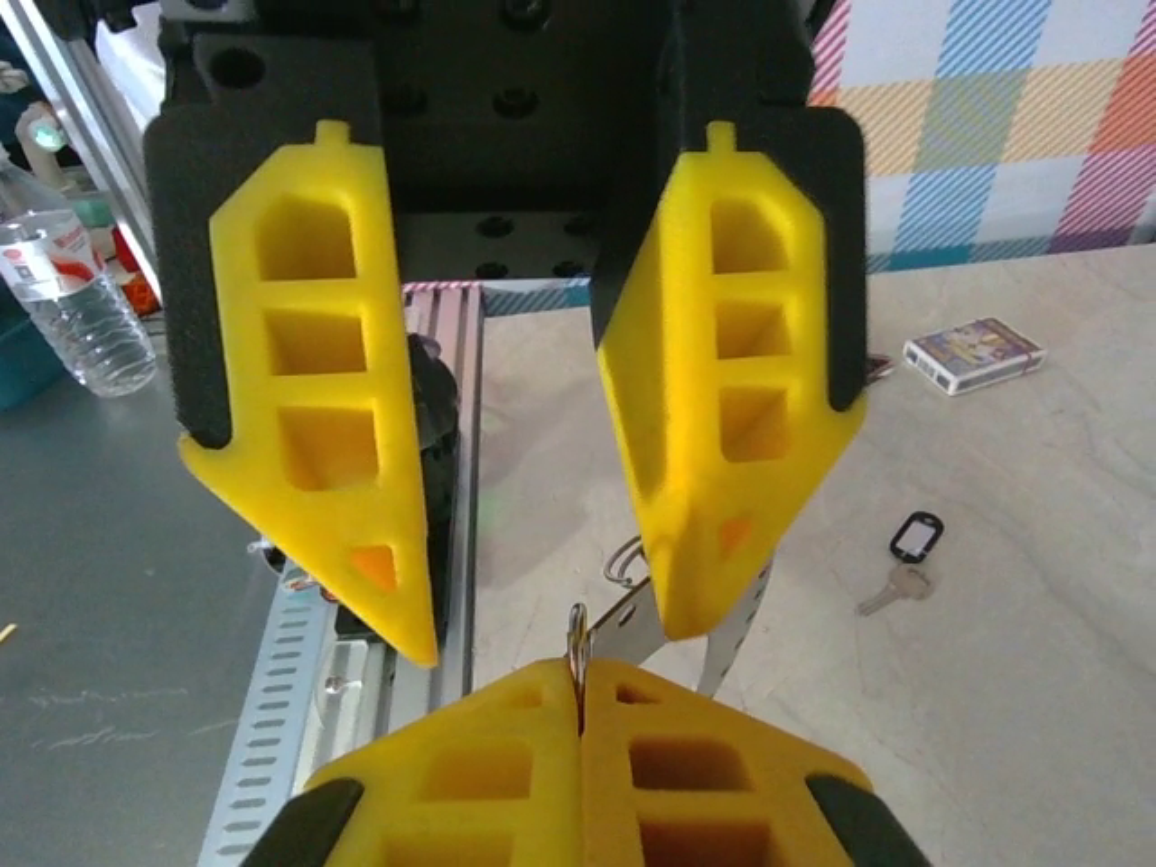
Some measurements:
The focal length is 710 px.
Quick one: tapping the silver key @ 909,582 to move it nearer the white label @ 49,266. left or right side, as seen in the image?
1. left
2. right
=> 2
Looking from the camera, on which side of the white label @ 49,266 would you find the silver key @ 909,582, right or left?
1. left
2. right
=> 2
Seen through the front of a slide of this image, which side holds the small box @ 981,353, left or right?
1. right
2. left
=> 1
